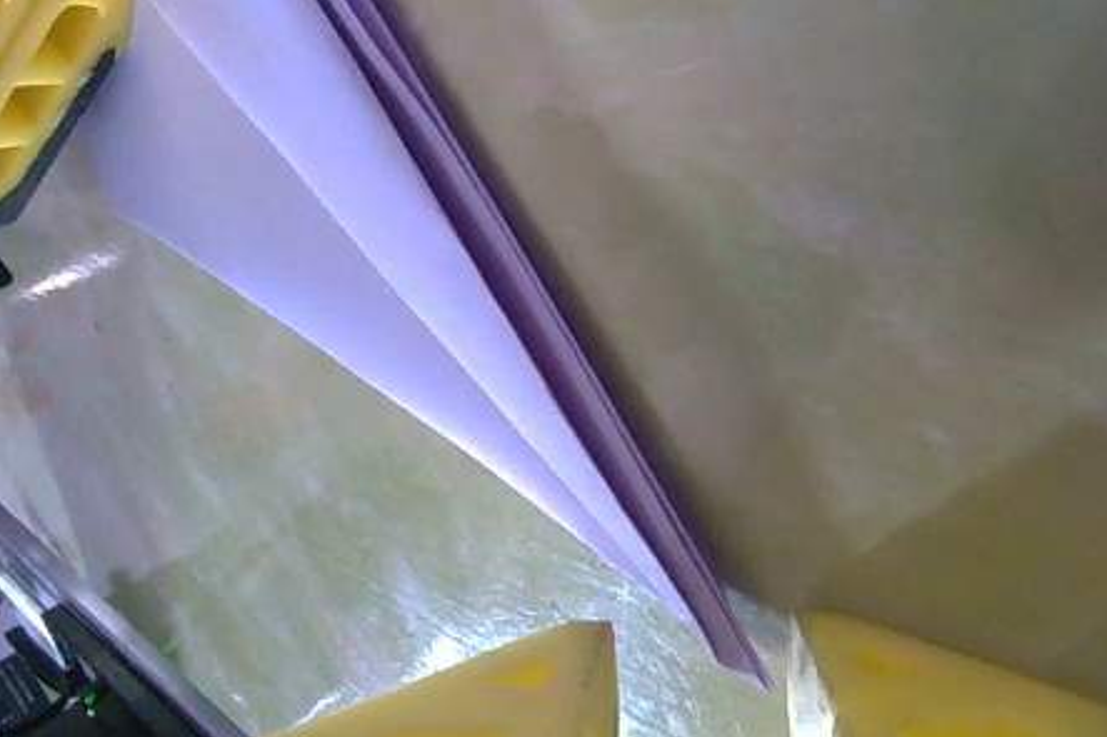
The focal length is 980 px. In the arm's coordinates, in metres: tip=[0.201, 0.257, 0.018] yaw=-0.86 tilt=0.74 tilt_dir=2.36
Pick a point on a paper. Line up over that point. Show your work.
Paper: at (246, 141)
Spot straight below the gripper: (742, 622)
Offset right in the image ≈ -0.081 m
Offset up in the image ≈ 0.034 m
Image right, in the arm's axes = (cos(yaw), sin(yaw)) = (cos(-0.86), sin(-0.86)) = (0.652, -0.758)
Image up, in the arm's axes = (-sin(yaw), cos(yaw)) = (0.758, 0.652)
Move = offset right · image right + offset up · image up = -0.081 · (0.652, -0.758) + 0.034 · (0.758, 0.652) = (-0.027, 0.084) m
Goal = tip + move = (0.201, 0.257) + (-0.027, 0.084) = (0.174, 0.341) m
Distance to move = √((-0.027)² + 0.084²) = 0.088 m
Lined up already (within 0.02 m)? 0.088 ≥ 0.02, so no
